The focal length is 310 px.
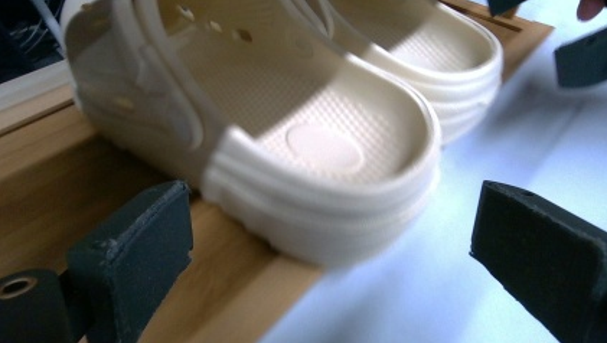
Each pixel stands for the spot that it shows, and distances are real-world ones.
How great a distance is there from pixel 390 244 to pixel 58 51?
203.2 cm

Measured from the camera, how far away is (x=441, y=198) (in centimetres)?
18.2

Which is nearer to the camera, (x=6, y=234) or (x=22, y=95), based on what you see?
(x=6, y=234)

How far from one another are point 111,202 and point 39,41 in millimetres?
1982

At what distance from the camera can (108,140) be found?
20.0 centimetres

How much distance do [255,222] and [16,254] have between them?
0.120 m

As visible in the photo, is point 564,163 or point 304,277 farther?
point 564,163

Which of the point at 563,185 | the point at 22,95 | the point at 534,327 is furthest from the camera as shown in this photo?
the point at 22,95

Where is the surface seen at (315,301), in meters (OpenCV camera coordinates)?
(0.005, 0.061, 0.146)

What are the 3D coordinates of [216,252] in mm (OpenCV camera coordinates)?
(-43, 41, 156)

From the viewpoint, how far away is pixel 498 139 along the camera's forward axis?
212mm

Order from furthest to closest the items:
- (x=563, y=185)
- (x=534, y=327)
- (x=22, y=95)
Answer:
(x=22, y=95), (x=563, y=185), (x=534, y=327)

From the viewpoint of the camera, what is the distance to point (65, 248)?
157 mm

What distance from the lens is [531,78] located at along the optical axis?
9.86 inches

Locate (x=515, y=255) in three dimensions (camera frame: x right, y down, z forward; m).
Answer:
(0.052, 0.021, 0.076)

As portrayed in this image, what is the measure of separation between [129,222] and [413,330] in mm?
128

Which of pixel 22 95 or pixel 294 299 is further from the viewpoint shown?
pixel 22 95

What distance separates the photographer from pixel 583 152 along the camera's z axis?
0.673 ft

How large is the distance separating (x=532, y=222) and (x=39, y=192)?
0.228 meters

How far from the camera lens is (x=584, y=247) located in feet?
0.197

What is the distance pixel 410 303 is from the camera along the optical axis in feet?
0.482

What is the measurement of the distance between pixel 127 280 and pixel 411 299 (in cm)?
12.7

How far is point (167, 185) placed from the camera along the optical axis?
87 millimetres
